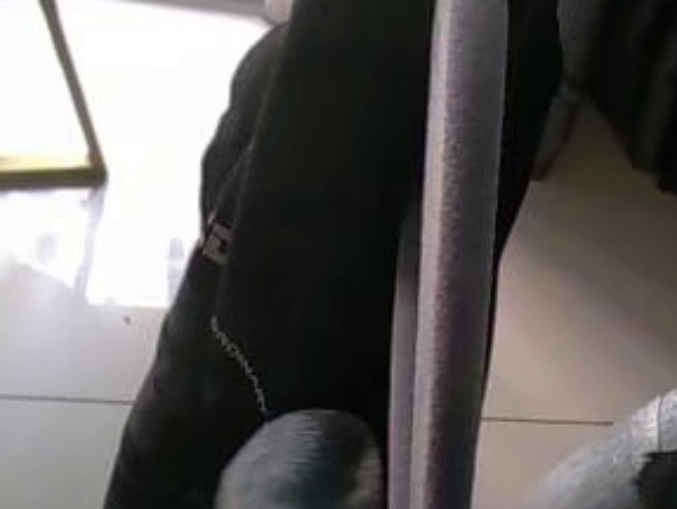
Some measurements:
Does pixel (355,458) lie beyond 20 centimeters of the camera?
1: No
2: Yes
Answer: 1
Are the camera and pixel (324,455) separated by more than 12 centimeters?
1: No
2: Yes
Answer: 1
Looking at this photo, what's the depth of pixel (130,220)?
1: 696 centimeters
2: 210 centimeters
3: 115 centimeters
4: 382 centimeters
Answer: 3
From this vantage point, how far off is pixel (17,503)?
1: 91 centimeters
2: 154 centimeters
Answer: 1
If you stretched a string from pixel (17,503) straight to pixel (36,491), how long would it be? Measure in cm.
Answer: 2 centimeters
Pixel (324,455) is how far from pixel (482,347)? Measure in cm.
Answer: 2 centimeters
